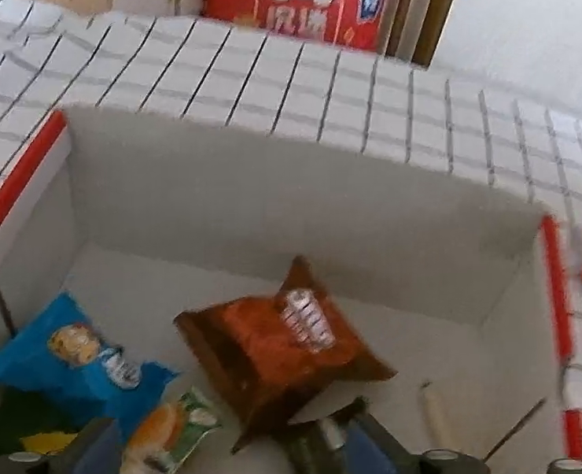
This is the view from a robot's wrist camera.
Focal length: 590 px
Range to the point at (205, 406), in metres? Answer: 0.282 metres
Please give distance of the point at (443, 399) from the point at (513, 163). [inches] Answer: 10.5 inches
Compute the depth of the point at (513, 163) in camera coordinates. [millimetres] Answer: 509 millimetres
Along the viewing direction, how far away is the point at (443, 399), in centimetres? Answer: 33.1 centimetres
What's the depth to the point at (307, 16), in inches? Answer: 39.7 inches
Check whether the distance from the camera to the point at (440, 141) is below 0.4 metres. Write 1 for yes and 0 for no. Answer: 0
